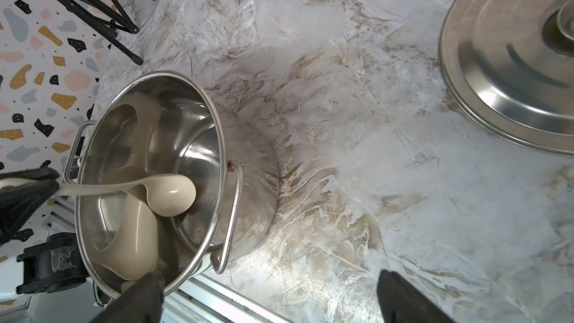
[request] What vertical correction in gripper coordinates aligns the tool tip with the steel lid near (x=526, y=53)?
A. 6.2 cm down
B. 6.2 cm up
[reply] B
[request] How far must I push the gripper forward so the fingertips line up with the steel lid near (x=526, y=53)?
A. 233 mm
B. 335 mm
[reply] A
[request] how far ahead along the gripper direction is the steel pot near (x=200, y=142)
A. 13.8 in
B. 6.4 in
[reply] A
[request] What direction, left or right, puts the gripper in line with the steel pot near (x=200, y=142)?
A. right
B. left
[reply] B
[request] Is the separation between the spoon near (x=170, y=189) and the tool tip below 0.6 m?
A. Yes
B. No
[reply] A
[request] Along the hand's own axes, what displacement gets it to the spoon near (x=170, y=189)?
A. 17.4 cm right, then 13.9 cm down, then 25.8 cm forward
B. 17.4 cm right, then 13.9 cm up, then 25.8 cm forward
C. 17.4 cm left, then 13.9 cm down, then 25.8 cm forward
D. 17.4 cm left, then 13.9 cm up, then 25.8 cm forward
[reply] C
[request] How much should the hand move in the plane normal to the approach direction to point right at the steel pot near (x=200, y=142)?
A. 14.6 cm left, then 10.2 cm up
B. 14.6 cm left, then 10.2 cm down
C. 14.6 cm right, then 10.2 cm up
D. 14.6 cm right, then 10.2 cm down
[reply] B
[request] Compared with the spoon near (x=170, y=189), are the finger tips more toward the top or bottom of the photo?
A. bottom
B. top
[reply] A
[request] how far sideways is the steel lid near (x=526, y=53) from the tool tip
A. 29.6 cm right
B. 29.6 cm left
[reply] A
